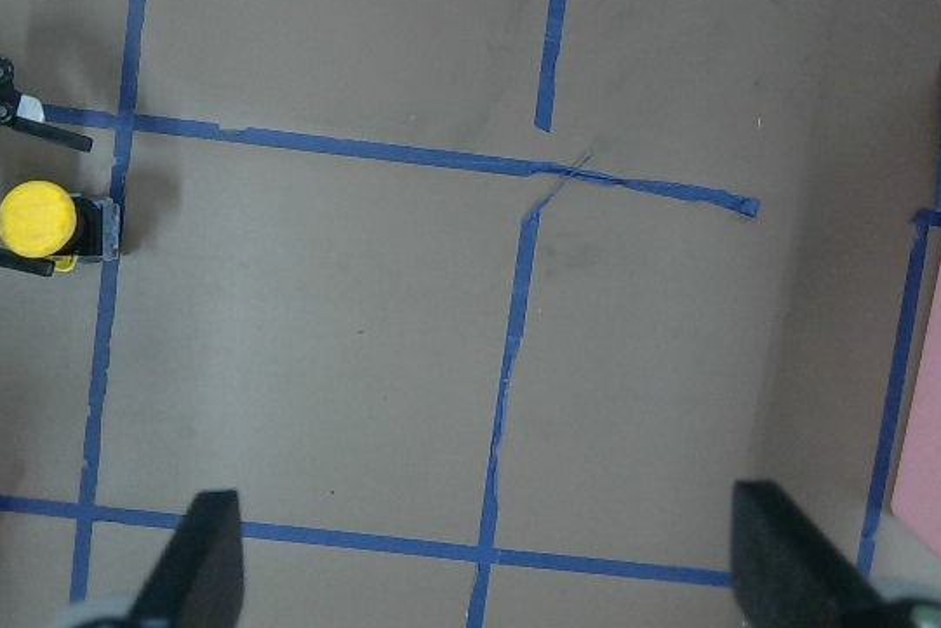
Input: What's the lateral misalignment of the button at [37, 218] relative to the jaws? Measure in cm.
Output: Looks like 20.5 cm left.
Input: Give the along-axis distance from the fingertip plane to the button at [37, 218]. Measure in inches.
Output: Approximately 9.6 in.
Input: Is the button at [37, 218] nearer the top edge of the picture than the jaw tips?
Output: Yes.
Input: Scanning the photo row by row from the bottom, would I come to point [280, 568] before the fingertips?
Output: Yes.
